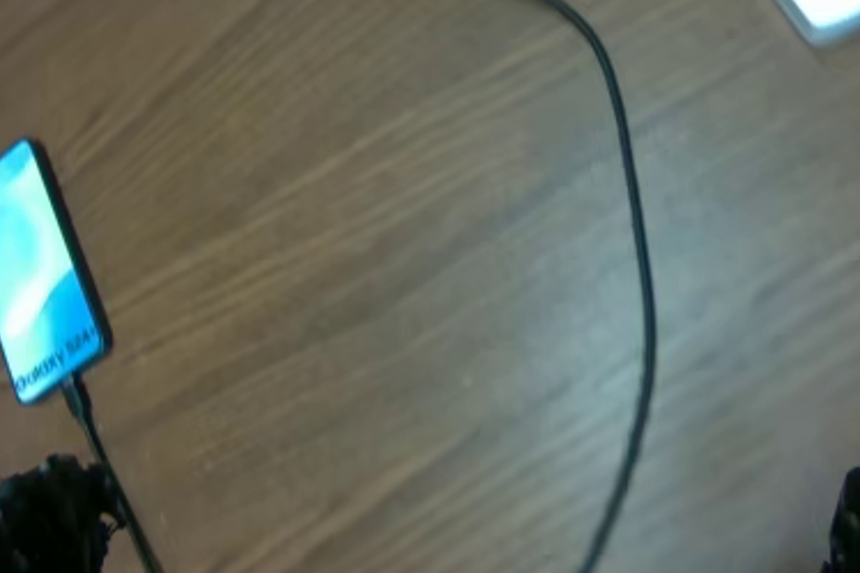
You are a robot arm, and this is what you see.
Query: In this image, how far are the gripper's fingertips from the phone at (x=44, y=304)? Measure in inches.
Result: Around 17.4 in.
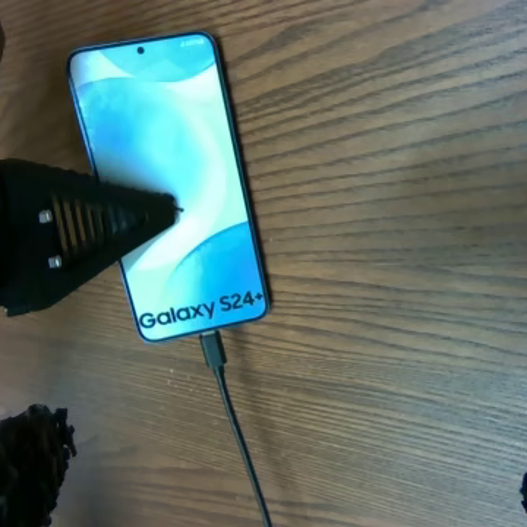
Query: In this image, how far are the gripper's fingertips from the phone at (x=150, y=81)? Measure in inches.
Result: Around 8.1 in.
